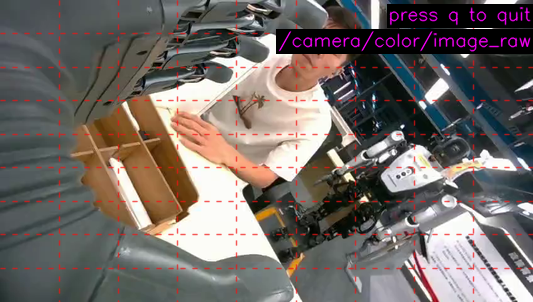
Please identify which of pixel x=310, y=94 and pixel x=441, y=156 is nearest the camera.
pixel x=310, y=94
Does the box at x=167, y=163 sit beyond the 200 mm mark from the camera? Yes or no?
Yes
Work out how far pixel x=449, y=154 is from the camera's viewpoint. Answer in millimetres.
1780
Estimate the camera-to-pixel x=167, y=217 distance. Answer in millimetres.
367
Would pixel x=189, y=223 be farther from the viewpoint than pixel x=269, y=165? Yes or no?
No
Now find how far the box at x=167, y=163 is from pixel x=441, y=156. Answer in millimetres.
1926
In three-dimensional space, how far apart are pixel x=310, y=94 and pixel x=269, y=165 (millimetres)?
267
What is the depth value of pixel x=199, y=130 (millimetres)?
675
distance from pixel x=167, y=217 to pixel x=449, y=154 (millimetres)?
1950
